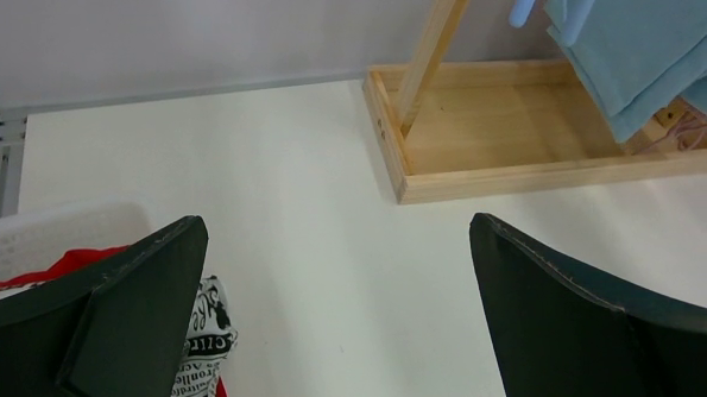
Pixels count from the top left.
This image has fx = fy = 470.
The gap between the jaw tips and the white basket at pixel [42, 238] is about 428 millimeters.
